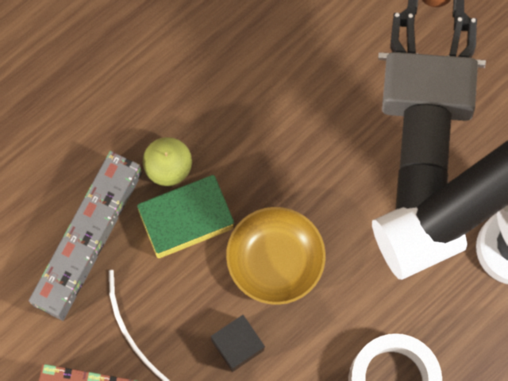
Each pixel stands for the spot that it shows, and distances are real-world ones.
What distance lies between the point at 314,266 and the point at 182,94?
281 mm

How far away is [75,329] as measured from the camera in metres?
1.55

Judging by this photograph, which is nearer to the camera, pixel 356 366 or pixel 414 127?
pixel 414 127

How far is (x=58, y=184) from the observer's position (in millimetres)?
1594

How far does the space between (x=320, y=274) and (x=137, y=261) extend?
227 mm

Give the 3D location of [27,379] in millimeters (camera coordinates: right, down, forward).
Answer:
(-275, 229, 1536)

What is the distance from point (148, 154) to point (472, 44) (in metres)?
0.42

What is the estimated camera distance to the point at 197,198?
1559mm

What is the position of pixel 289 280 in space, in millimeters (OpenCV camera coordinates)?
(44, 112, 1568)

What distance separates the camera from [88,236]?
1531 millimetres

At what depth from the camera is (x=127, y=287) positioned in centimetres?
156.5

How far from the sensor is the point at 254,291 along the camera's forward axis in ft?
5.09

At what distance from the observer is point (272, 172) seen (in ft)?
5.26

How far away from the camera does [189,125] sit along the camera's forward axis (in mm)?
1617

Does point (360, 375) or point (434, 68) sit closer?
point (434, 68)

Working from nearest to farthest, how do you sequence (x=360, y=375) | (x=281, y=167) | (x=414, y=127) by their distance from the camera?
1. (x=414, y=127)
2. (x=360, y=375)
3. (x=281, y=167)

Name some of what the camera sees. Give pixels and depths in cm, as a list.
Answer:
- block (237,343): 150.6 cm
- box (86,236): 153.2 cm

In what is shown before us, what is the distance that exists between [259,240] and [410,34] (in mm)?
337
